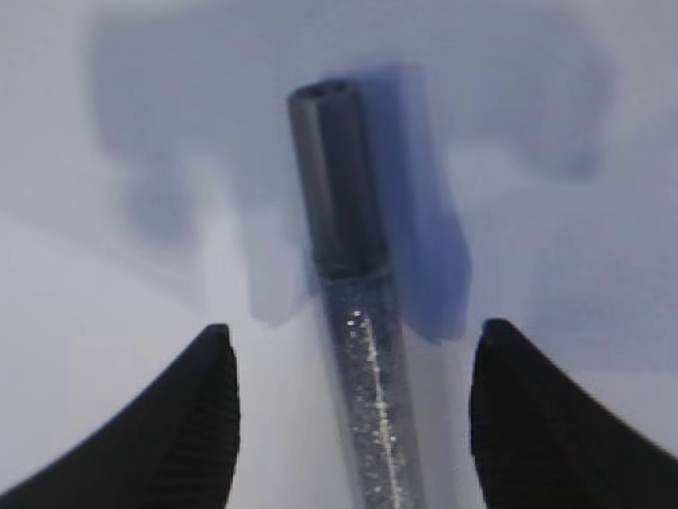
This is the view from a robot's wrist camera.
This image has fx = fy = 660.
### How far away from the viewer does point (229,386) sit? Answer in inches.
4.5 inches

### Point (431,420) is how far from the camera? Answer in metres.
0.145 metres

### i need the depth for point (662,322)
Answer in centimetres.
12.4 centimetres

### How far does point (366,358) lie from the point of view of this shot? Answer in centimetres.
12.7 centimetres

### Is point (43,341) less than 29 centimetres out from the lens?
yep

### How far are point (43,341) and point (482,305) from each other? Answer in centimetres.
9.7 centimetres

